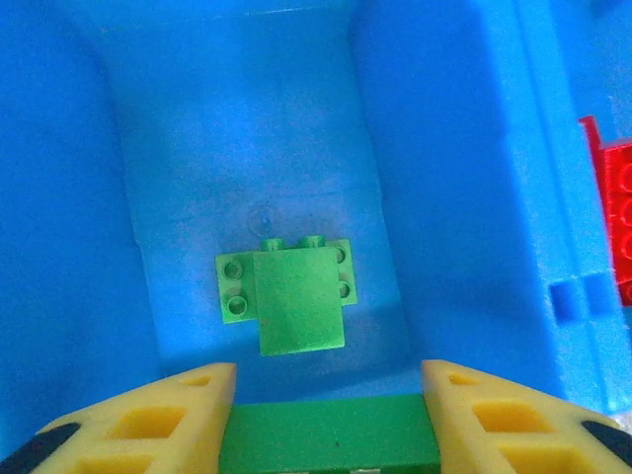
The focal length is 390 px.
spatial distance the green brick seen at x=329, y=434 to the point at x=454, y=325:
9 cm
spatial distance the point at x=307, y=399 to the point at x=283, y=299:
8 cm
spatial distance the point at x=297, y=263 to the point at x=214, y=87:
11 cm
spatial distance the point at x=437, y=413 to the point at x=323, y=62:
18 cm
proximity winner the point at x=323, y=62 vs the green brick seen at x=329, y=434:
The green brick seen at x=329, y=434
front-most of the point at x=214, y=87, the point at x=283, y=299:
The point at x=283, y=299
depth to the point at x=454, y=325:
15 cm
